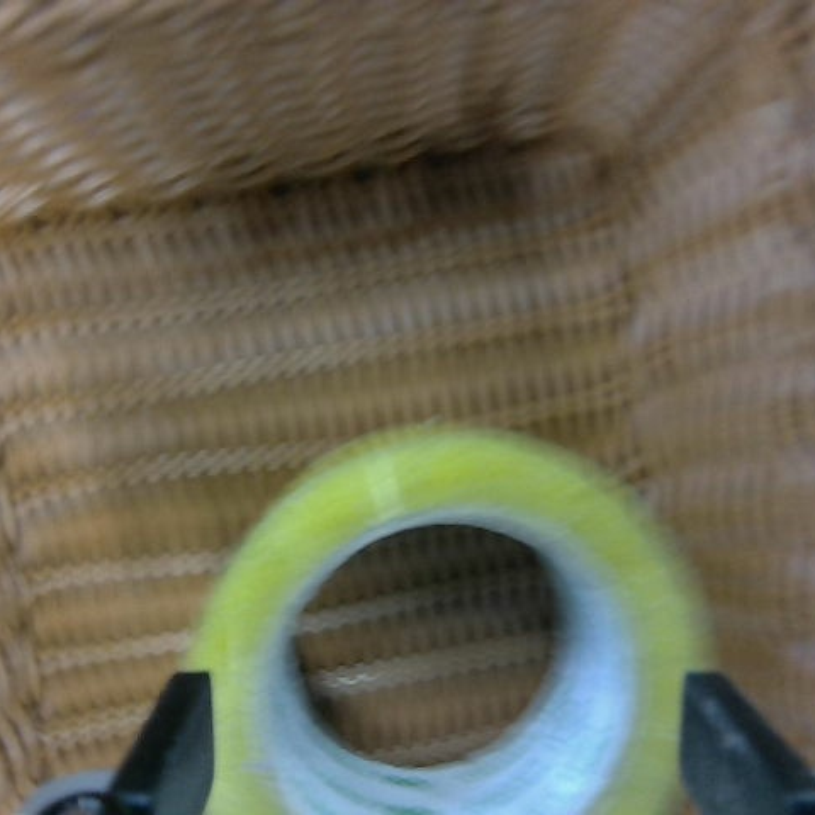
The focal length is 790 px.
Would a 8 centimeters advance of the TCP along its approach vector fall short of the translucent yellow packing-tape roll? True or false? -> False.
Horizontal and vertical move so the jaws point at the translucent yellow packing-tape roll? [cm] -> 3.1 centimeters right; 4.2 centimeters down.
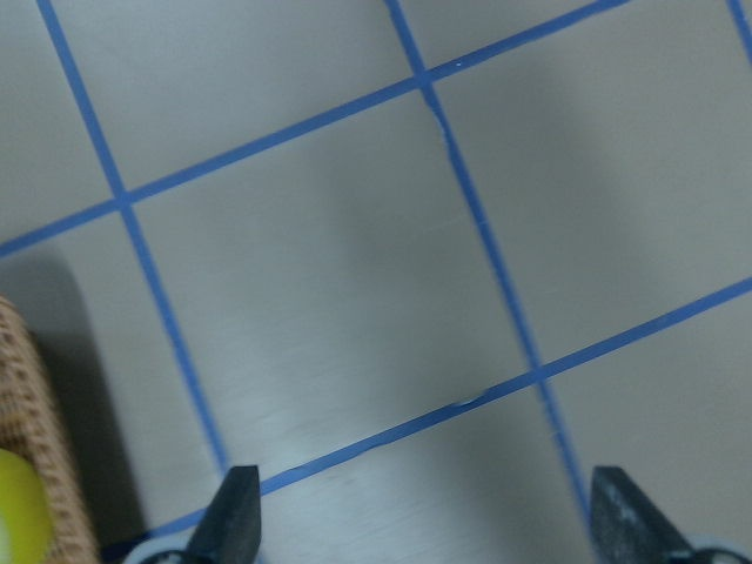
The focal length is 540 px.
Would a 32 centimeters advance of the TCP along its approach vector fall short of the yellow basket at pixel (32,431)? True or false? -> False.
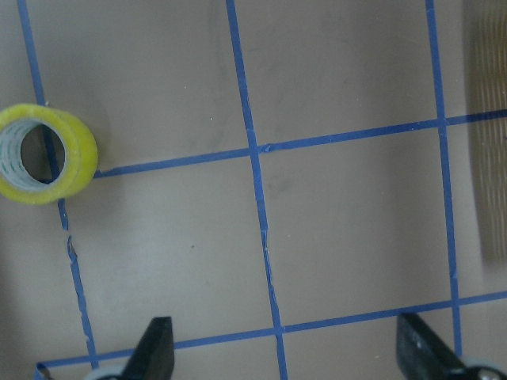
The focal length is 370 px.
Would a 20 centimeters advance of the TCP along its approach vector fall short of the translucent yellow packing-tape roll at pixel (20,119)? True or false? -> True.
